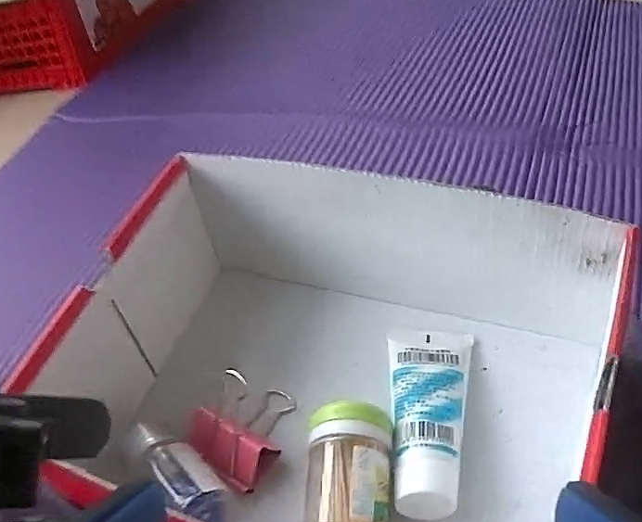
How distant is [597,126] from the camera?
2.026 feet

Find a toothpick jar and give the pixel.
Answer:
(345, 479)

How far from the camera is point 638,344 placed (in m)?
0.398

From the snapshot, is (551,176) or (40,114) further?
(40,114)

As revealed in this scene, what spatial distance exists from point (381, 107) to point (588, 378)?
0.390 m

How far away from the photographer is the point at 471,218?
37.0cm

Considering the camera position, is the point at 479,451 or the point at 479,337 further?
the point at 479,337

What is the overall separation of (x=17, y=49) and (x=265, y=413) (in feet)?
2.395

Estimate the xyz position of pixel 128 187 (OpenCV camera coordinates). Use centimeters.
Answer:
(-18.5, -7.2, 65.0)

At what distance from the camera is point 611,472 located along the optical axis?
1.116 ft

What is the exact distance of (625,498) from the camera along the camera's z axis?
12.90 inches

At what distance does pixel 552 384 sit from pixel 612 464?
6.3 cm

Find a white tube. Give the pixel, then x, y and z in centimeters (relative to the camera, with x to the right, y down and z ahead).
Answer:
[426, 426], at (5.5, 8.7, 35.4)

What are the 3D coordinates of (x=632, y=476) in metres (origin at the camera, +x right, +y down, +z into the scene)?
(0.168, 0.115, 0.335)

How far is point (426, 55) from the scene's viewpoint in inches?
30.36

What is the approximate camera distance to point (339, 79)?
2.463ft

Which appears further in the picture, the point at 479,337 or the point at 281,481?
the point at 479,337

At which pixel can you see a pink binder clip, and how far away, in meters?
(235,447), 0.372 meters

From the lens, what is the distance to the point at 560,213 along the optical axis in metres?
0.341

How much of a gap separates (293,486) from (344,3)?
746 millimetres
